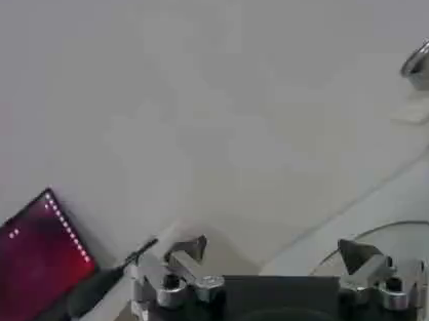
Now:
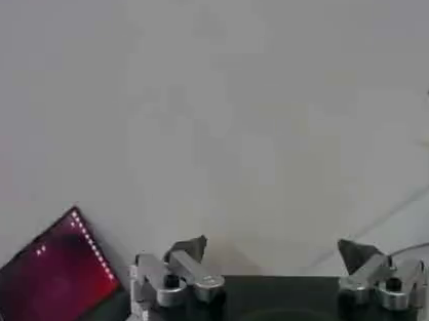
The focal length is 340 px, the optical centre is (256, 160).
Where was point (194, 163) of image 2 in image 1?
[170, 144]
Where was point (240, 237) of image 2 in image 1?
[218, 218]
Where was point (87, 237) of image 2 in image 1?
[62, 219]
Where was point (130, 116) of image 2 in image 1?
[104, 95]
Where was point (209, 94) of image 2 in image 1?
[185, 73]
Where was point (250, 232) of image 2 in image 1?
[228, 213]
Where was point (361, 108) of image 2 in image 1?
[338, 88]
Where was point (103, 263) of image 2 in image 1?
[78, 245]
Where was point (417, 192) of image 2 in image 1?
[391, 172]
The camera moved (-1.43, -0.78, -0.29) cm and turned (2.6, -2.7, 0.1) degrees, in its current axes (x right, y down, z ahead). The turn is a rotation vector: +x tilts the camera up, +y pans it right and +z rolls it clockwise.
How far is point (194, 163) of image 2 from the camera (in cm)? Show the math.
In image 1: (170, 144)
Lens distortion: small
Corrected for the turn = (170, 144) rotated by (-2.6, 2.7, -0.1) degrees = (187, 160)
Shift in x = 187 − 194 = -7 px, too small to triangulate
Depth ≈ 76.4 cm
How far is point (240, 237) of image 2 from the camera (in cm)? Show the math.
In image 1: (218, 218)
Lens distortion: small
Corrected for the turn = (218, 218) rotated by (-2.6, 2.7, -0.1) degrees = (234, 234)
Shift in x = 234 − 240 = -6 px, too small to triangulate
Depth ≈ 79.0 cm
